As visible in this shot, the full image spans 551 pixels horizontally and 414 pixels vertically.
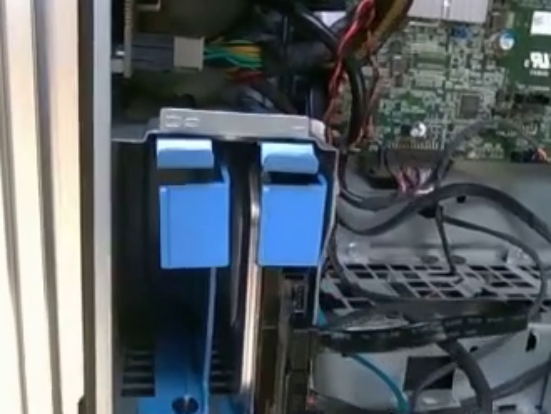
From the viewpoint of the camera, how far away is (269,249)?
205 millimetres

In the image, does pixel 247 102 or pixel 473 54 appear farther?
pixel 473 54

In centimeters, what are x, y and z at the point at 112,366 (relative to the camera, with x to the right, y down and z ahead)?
(-4.9, 4.8, 19.7)

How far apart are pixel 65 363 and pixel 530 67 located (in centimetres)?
30.2

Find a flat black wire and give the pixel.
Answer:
(441, 321)

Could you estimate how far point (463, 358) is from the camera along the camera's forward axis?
0.288 m

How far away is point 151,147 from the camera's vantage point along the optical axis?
0.198 m

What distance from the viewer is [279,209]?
20.3 cm

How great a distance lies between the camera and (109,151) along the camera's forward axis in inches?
7.03

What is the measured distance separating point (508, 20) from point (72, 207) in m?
0.248

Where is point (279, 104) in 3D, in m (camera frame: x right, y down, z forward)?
(0.002, -0.043, 0.283)

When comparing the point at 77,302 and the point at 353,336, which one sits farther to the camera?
the point at 77,302

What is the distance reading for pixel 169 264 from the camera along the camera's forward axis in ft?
0.659

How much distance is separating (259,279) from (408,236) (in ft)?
0.583

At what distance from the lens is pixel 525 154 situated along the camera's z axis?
0.354 meters

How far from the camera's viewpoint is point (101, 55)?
17.2cm

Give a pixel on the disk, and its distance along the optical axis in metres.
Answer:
[271,314], 0.217 metres

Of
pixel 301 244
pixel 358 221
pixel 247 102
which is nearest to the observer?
pixel 301 244

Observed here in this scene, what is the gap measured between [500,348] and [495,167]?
118 millimetres
